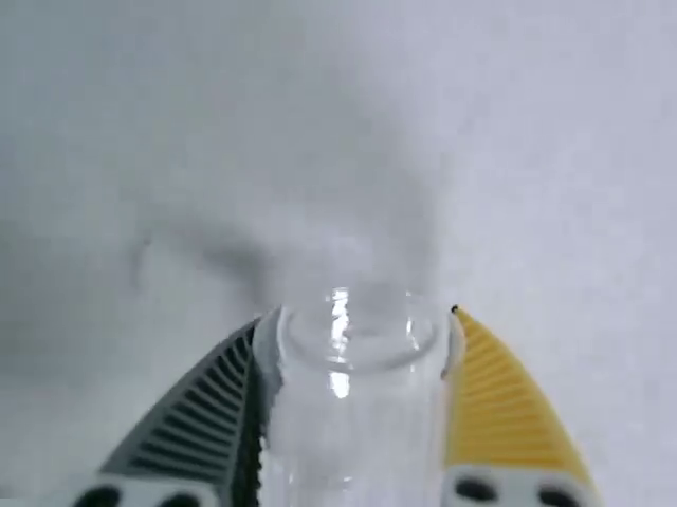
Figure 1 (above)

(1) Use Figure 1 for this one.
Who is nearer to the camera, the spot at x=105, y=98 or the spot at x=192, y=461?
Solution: spot at x=192, y=461
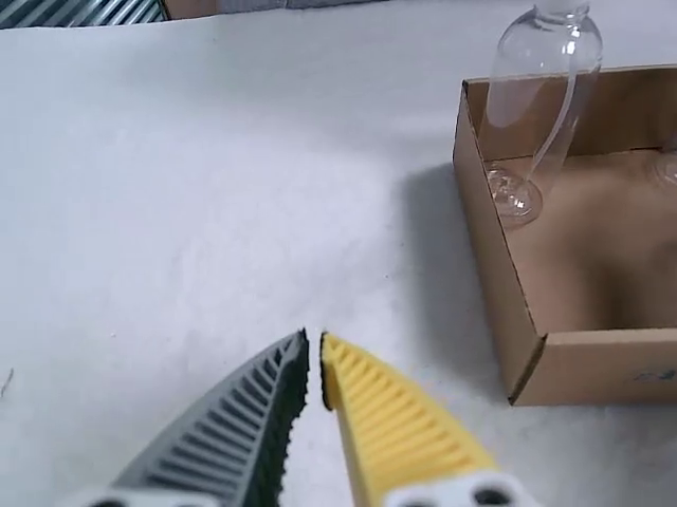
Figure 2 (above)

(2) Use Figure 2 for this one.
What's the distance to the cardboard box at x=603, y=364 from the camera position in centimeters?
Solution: 16.4
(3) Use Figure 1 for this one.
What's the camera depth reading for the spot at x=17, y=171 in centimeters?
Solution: 11.2
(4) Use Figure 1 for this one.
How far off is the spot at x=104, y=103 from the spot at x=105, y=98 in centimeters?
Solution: 0.1
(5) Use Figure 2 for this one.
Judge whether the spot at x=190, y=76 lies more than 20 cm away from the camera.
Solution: yep
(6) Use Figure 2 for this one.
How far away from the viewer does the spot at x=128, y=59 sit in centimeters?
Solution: 40.8
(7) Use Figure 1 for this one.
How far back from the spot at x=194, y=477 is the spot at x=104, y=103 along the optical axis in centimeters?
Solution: 2.9
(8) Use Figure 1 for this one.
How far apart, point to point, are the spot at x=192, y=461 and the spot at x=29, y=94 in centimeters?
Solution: 8.7
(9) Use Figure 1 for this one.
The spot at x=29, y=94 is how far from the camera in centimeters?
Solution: 10.6
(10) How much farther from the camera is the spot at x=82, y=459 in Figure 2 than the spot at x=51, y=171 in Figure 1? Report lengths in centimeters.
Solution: 8.2
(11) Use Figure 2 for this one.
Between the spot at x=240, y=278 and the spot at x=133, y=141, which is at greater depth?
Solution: spot at x=133, y=141
